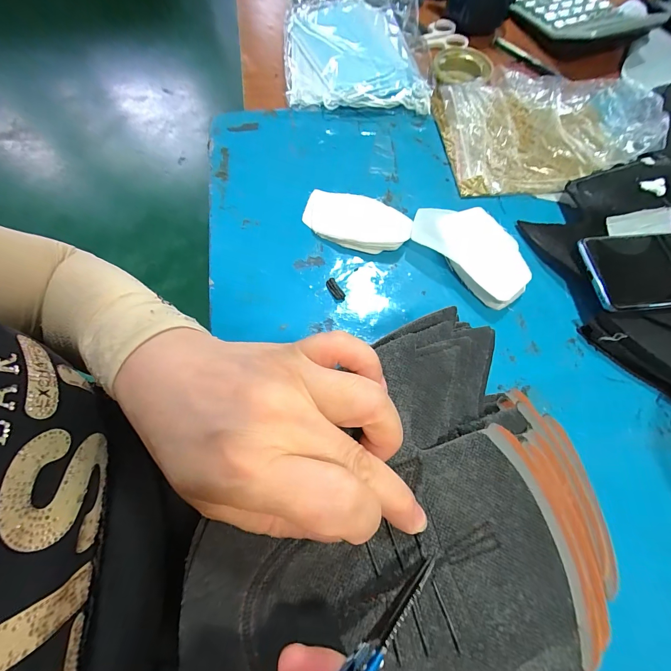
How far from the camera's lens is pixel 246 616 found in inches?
5.57

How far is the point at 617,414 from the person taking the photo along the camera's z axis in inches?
10.38

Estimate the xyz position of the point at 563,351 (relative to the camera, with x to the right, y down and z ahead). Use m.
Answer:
(0.196, 0.013, 0.279)

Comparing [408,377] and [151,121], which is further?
[151,121]

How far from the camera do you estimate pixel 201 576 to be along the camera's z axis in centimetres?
15.0

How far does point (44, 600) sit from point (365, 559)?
0.138 meters

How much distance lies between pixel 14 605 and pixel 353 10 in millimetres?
640

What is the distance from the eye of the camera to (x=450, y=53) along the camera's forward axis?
1.482ft

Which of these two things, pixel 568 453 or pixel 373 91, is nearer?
pixel 568 453

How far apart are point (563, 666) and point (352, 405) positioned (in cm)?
14.2

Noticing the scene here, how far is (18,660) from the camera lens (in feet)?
0.411

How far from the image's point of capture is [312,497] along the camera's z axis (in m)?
0.107

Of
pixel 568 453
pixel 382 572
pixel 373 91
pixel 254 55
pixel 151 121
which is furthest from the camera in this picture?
pixel 151 121

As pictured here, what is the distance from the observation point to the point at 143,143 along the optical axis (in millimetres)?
1570

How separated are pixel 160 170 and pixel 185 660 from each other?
185.7 cm

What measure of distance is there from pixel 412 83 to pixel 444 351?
0.354 metres

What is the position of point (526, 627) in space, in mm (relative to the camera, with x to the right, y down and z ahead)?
(81, 124, 138)

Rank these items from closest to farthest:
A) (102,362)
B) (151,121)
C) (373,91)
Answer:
(102,362) → (373,91) → (151,121)

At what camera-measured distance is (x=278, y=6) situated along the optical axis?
0.490 m

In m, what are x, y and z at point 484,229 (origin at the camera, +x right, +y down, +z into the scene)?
(0.133, -0.095, 0.291)

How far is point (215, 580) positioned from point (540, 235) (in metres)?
0.371

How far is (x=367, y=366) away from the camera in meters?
0.147

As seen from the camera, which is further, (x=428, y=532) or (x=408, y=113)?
(x=408, y=113)
